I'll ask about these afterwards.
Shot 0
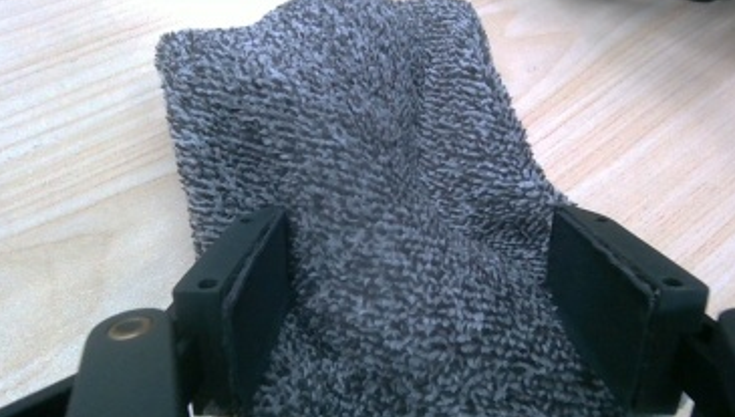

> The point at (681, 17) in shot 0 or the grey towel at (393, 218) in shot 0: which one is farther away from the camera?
The point at (681, 17) in shot 0
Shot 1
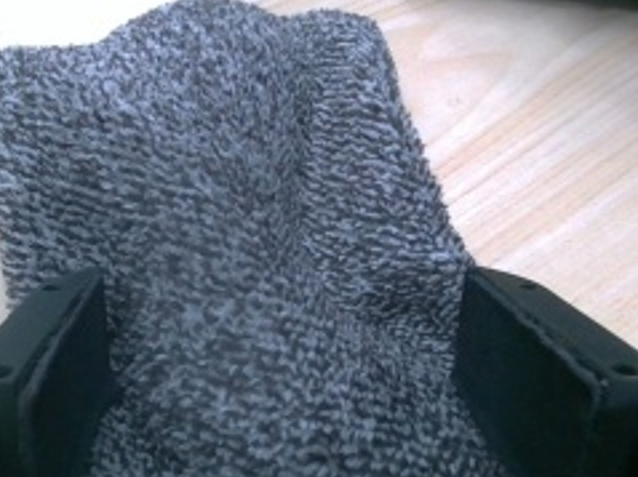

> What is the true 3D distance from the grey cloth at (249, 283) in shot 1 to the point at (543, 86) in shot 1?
About 12.4 cm
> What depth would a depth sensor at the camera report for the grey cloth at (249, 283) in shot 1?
About 9.9 cm
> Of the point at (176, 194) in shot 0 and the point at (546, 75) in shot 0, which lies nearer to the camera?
The point at (176, 194) in shot 0
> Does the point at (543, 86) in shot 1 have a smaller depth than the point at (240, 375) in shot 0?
No
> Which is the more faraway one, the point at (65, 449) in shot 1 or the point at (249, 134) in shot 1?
The point at (249, 134) in shot 1
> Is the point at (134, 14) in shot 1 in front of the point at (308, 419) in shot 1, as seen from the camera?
No
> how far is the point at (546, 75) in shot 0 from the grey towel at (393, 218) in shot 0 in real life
About 10.1 cm
